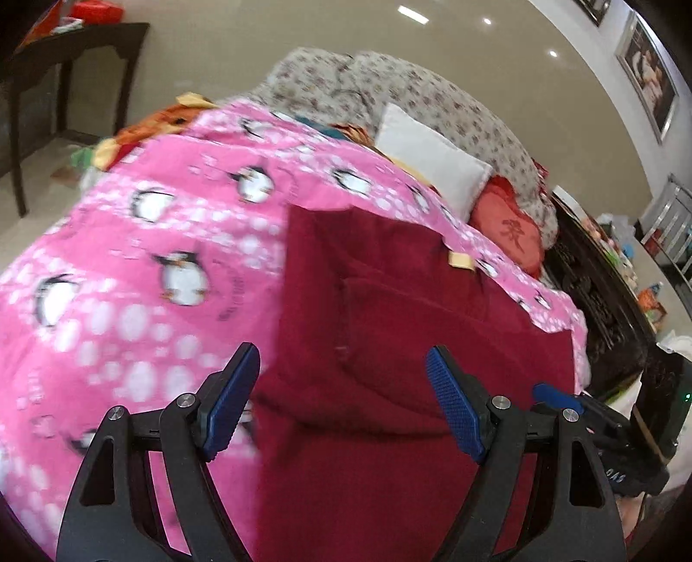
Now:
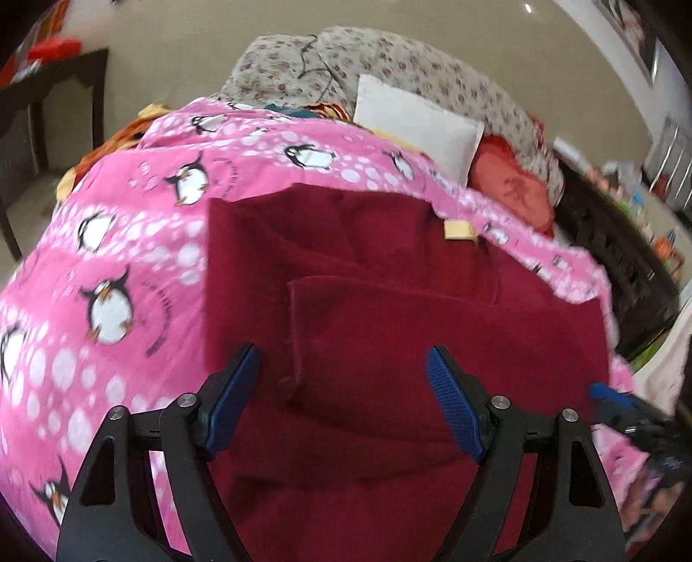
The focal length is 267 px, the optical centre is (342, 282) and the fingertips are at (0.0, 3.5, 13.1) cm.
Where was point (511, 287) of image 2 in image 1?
[498, 311]
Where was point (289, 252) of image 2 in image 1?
[343, 258]
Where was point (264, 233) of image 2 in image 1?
[327, 240]
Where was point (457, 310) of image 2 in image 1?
[456, 320]
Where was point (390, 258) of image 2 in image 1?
[410, 274]
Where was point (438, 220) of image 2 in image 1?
[446, 250]
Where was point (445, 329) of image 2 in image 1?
[446, 332]
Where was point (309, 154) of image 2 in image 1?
[352, 180]
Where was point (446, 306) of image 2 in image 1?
[449, 317]
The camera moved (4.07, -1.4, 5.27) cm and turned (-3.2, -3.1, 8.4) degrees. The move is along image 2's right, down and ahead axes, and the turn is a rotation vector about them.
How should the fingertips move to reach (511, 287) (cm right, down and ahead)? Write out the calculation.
In image 1: (498, 311)
Lens distortion: too large to triangulate
Depth by eye ≈ 23.7 cm
Right of the camera ≈ 17.6 cm
Down from the camera ≈ 0.5 cm
From the fingertips = (right, down, depth) - fingertips = (17.6, 0.5, 23.7) - (0.0, 3.5, 13.1) = (17.6, -3.0, 10.6) cm
Would the fingertips close on that exact spot? no
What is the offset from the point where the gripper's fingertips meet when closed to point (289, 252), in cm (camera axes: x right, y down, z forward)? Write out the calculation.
In image 1: (343, 258)
Lens distortion: small
Corrected for the turn = (343, 258) rotated by (3.2, 3.1, -8.4) degrees = (353, 242)
Disparity in x = 353 - 289 = 64 px
Pixels from centre = 353 - 342 = 11 px
Depth = (focal length * move right - pixels from centre * move ahead) / disparity = (267 * 4.07 - 11 * 5.27) / 64 = (1086.69 - 57.97) / 64 = 1028.72 / 64 = 16.1 cm
Right of the camera = (x - centre x) * depth / focal length = (289 - 342) * 16.1 / 267 = -3.2 cm
Down from the camera = (y - centre y) * depth / focal length = (252 - 282) * 16.1 / 267 = -1.8 cm
From the fingertips = (right, down, depth) - fingertips = (-3.2, -1.8, 16.1) - (0.0, 3.5, 13.1) = (-3.2, -5.3, 3.0) cm
Would the fingertips close on that exact spot? no
